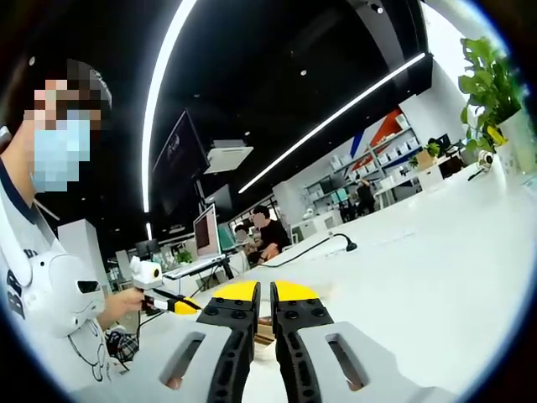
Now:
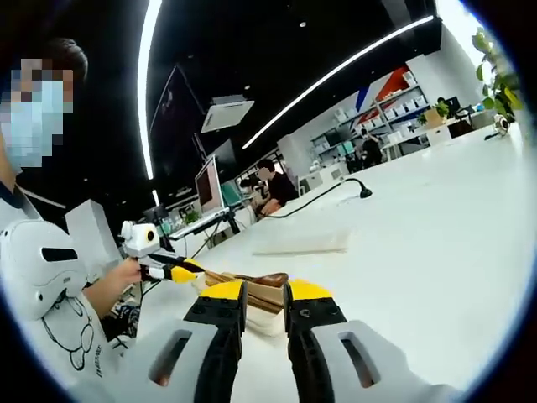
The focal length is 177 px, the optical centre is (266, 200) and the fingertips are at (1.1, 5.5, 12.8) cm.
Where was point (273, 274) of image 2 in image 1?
[266, 316]
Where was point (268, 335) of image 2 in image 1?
[264, 359]
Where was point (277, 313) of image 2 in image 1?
[269, 344]
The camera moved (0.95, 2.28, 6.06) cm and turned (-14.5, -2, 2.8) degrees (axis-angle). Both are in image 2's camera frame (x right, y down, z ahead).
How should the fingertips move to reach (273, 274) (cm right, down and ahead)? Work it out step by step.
In image 1: (266, 316)
Lens distortion: too large to triangulate
Estimated depth ≈ 25.2 cm
Right of the camera ≈ 1.0 cm
Down from the camera ≈ 11.1 cm
Offset = (right, down, depth) - fingertips = (1.0, 11.1, 25.2) - (1.1, 5.5, 12.8) = (-0.1, 5.6, 12.4) cm
Between the fingers? no
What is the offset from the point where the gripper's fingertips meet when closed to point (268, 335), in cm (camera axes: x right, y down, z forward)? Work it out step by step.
In image 1: (264, 359)
Lens distortion: too large to triangulate
Estimated depth ≈ 13.6 cm
Right of the camera ≈ 0.1 cm
Down from the camera ≈ 13.1 cm
Offset = (right, down, depth) - fingertips = (0.1, 13.1, 13.6) - (1.1, 5.5, 12.8) = (-1.0, 7.6, 0.8) cm
Between the fingers? no
